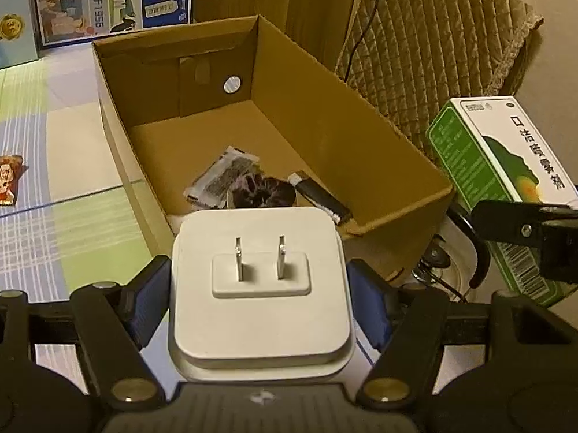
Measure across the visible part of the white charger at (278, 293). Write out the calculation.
Real size ≈ 5.2 cm
Edge pixels: (171, 298), (348, 291)
Apparent size = √((348 − 171)² + (298 − 291)²) = 177 px
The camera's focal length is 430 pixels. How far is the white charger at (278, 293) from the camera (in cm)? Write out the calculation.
Distance = focal length × real size / apparent size = 430 × 5.2 / 177 = 12.6 cm
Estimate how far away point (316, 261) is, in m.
0.131
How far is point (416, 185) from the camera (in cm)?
34.7
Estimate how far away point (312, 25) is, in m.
1.023
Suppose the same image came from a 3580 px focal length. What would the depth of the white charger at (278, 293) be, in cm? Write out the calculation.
Distance = focal length × real size / apparent size = 3580 × 5.2 / 177 = 105.2 cm
